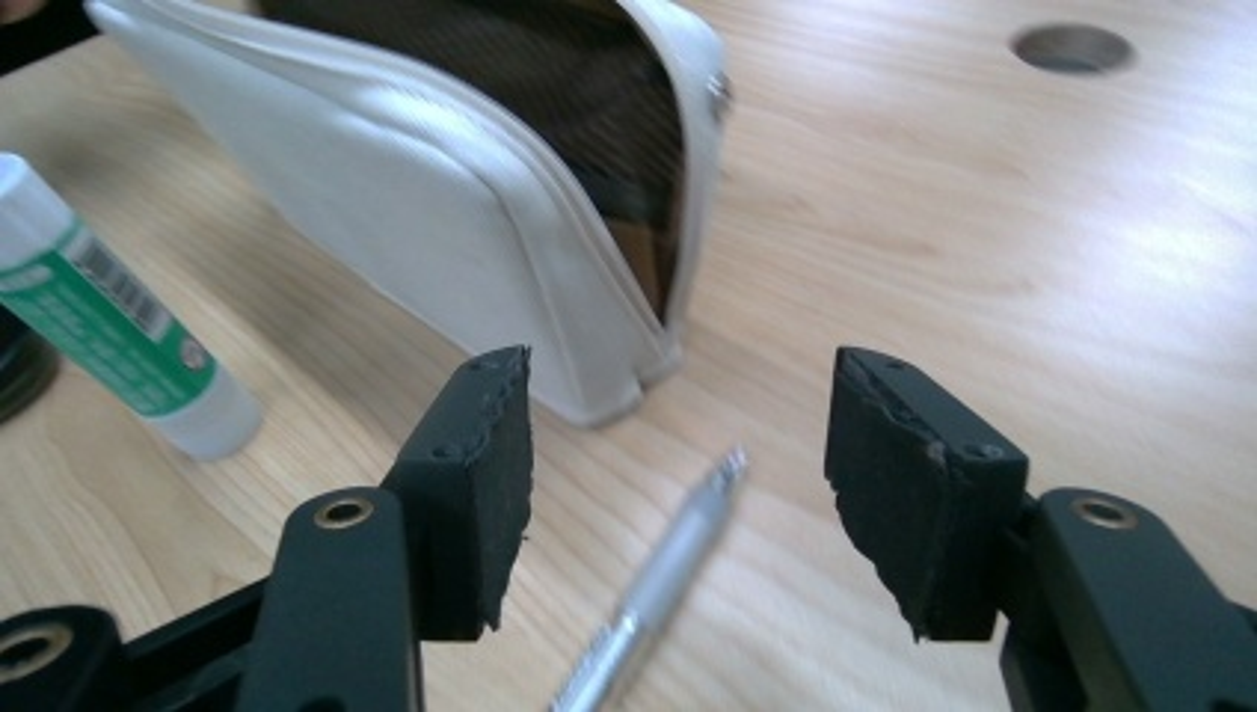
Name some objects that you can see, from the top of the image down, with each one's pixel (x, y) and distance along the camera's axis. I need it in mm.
white pencil case: [493, 229], 136 mm
green glue stick: [57, 277], 148 mm
silver pen: [621, 645], 154 mm

